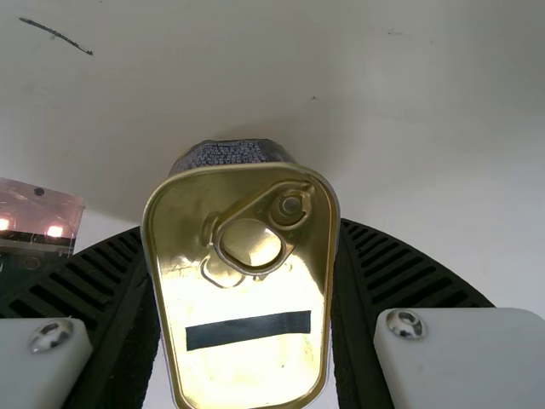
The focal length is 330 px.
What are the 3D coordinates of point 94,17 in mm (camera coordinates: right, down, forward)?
(-60, -62, 112)

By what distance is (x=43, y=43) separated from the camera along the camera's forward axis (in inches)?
4.34

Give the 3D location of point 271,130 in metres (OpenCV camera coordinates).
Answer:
(-0.001, -0.029, 0.139)

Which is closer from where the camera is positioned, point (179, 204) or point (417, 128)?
point (179, 204)

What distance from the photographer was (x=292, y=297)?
0.105 meters

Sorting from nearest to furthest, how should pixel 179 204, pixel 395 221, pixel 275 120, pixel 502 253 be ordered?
pixel 179 204
pixel 275 120
pixel 395 221
pixel 502 253

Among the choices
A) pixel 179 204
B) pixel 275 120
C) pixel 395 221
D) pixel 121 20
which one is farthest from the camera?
pixel 395 221

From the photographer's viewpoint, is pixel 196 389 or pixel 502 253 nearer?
pixel 196 389

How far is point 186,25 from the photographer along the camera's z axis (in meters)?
0.119

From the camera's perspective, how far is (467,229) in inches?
7.20

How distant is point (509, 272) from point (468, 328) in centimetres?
17.5

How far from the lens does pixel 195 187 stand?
0.092 m

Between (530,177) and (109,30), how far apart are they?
217 mm

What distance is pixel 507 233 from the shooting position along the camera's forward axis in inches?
7.54

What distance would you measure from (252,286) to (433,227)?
0.119 m

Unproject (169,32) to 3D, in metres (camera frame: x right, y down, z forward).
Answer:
(-0.037, -0.060, 0.119)

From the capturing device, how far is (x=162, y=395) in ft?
0.535

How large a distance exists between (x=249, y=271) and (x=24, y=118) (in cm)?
9.6

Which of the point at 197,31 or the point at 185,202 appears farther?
the point at 197,31

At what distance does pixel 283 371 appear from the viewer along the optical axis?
0.110 meters

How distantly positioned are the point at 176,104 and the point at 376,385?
0.365 feet

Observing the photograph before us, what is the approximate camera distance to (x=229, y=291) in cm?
10.1
